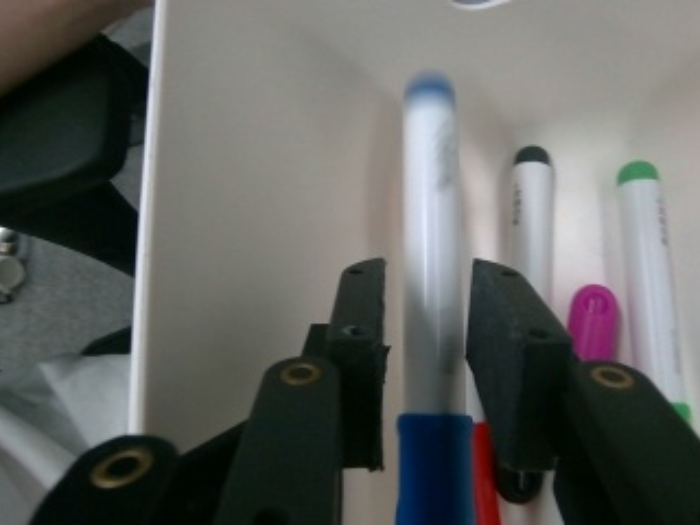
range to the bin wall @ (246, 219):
8.0 cm
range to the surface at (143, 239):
7.4 cm
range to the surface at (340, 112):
14.2 cm
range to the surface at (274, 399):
6.4 cm
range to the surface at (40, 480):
29.9 cm
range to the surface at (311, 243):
9.8 cm
